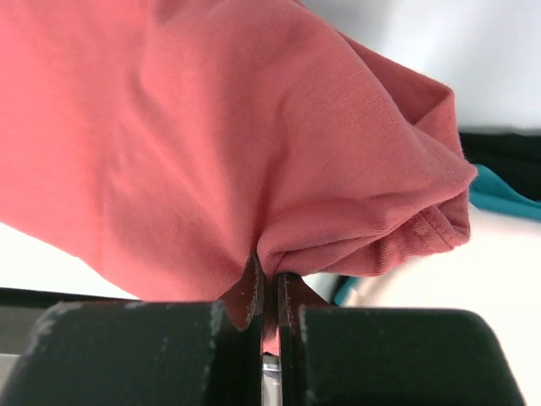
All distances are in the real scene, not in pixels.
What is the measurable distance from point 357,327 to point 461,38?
0.639ft

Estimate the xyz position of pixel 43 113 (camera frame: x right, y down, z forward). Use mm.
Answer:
(-127, -50, 179)

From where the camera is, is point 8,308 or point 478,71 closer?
point 478,71

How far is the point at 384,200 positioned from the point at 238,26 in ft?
0.301

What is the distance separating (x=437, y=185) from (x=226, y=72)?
97mm

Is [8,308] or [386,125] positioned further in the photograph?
[8,308]

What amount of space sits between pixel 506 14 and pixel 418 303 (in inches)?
7.78

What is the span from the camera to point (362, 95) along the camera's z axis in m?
0.127

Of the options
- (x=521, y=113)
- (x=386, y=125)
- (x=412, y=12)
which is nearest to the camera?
(x=386, y=125)

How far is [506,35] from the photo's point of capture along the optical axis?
0.173m

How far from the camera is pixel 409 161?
0.409 feet

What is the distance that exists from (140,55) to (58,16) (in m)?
0.042

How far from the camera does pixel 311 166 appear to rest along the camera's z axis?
0.459ft

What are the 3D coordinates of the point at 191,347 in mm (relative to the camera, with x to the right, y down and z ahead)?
(-9, 15, 34)

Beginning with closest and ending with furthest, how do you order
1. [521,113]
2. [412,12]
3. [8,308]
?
[412,12], [521,113], [8,308]

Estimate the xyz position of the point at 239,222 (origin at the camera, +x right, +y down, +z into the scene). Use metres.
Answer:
(-0.016, 0.008, 0.148)

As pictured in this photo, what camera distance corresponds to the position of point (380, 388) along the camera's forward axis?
31 mm

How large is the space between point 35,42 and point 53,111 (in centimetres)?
3.5

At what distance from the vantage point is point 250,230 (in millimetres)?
150

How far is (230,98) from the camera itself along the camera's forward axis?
14.3 centimetres

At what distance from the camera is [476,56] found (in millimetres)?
181

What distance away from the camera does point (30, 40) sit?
6.14 inches
